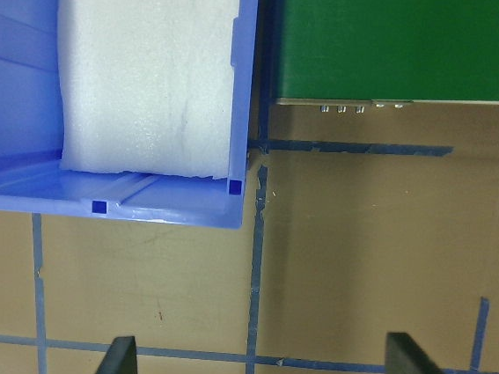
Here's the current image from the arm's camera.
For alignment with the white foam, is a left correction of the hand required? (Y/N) Y
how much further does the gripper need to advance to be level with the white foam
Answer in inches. ~9.5in
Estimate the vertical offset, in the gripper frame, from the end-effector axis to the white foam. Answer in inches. Up by 6.0in
